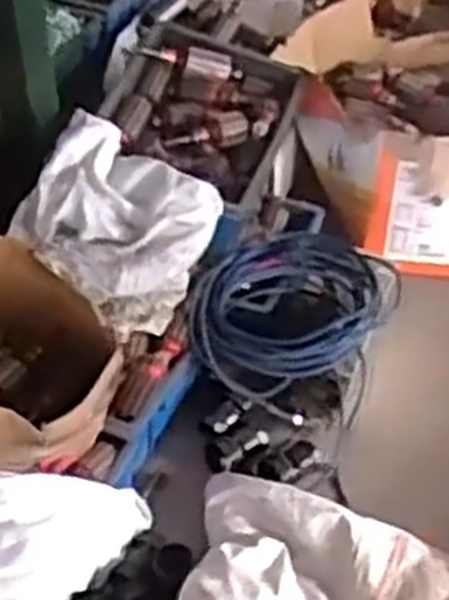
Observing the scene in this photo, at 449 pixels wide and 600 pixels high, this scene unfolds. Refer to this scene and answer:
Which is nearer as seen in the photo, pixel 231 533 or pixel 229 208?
pixel 231 533

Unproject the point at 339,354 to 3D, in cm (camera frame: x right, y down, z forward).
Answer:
(18.8, 9.1, 172.5)

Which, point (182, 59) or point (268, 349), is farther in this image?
point (182, 59)

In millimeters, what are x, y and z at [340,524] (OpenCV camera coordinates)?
(171, 332, 1535)

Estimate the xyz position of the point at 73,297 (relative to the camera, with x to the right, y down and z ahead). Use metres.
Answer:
(-0.226, -0.004, 1.531)

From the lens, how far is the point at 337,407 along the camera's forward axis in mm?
1785

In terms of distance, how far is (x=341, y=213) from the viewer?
2.140 metres

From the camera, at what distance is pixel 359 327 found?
5.701ft

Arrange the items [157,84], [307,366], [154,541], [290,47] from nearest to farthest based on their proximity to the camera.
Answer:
[154,541]
[307,366]
[157,84]
[290,47]

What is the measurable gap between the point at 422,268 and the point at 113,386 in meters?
0.770

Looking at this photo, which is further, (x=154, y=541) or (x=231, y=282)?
(x=231, y=282)

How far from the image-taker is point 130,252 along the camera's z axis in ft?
5.507

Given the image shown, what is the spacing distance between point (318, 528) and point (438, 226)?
0.735 meters

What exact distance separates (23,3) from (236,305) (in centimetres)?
60.2

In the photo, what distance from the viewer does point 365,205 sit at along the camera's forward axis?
2.092 meters

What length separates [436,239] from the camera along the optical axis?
6.702 feet

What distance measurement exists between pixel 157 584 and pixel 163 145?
0.781m

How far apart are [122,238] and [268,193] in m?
0.532

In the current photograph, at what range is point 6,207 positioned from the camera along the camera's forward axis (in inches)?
76.08

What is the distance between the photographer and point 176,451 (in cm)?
174.7

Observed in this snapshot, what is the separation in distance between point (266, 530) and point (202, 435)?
254 millimetres

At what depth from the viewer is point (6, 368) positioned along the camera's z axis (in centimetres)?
151.5

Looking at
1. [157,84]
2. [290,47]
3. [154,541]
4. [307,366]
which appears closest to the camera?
[154,541]
